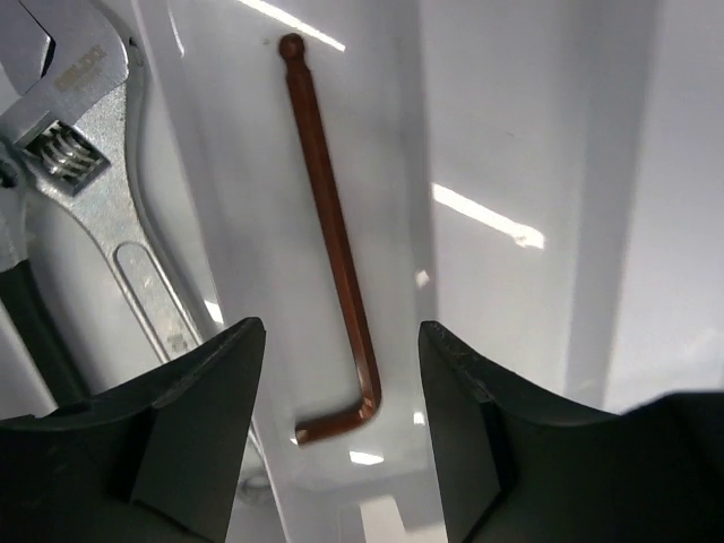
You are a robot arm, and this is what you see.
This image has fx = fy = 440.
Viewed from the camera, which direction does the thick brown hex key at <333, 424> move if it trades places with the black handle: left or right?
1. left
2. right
1
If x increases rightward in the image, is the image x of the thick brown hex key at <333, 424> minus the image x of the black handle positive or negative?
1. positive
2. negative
1
